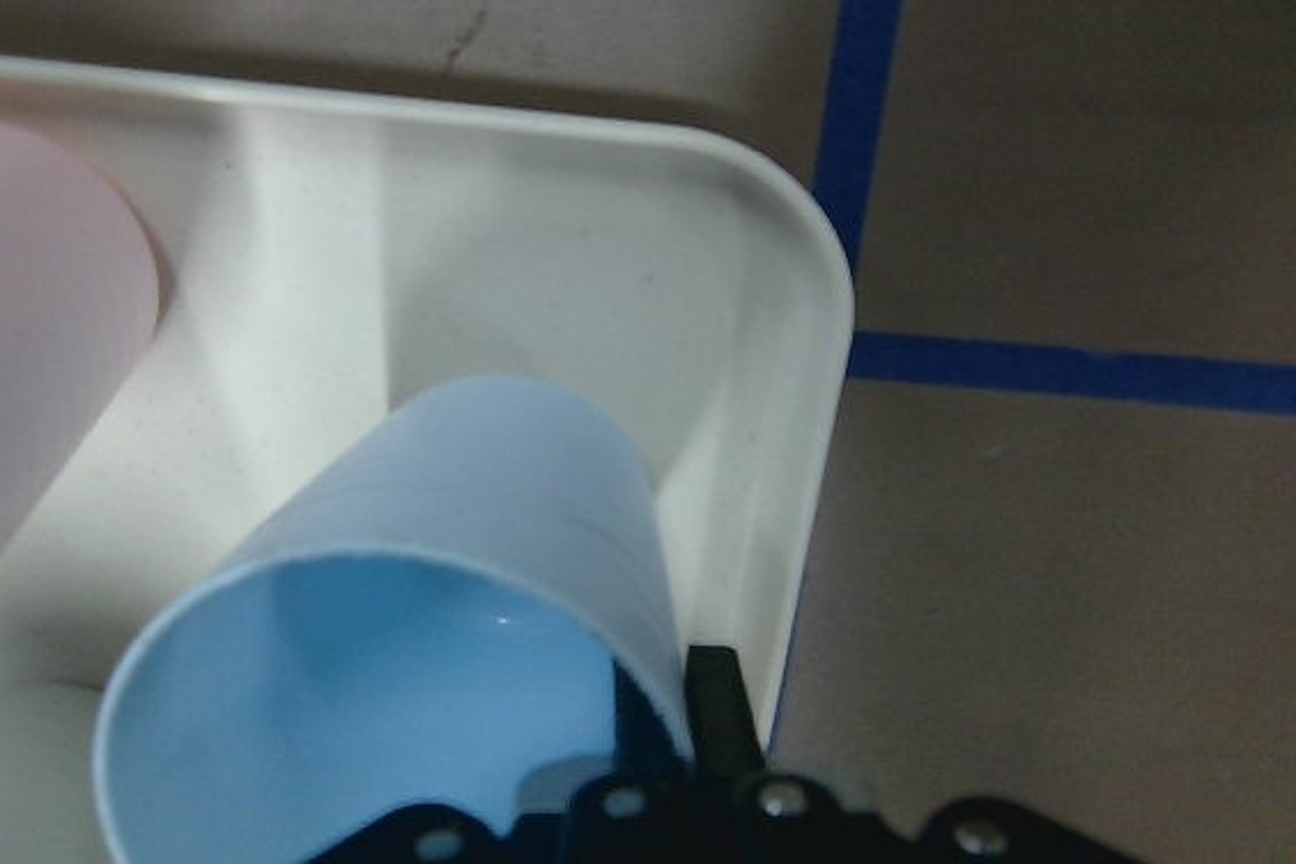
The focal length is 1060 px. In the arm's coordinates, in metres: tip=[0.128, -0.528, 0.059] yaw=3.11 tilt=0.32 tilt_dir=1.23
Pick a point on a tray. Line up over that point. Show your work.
Tray: pixel (364, 249)
Going straight down, the gripper lands at: (693, 488)
Gap right in the image ~ -0.063 m
Gap up in the image ~ 0.050 m
Image right, in the arm's axes = (cos(yaw), sin(yaw)) = (cos(3.11), sin(3.11)) = (-1.000, 0.032)
Image up, in the arm's axes = (-sin(yaw), cos(yaw)) = (-0.032, -1.000)
Move = gap right * image right + gap up * image up = -0.063 * (-1.000, 0.032) + 0.050 * (-0.032, -1.000) = (0.061, -0.052) m
Goal = tip + move = (0.128, -0.528) + (0.061, -0.052) = (0.189, -0.580) m
Length of the move = sqrt(0.061**2 + (-0.052)**2) = 0.080 m
Lined up before the move (within 0.02 m)? 0.080 >= 0.02, so no
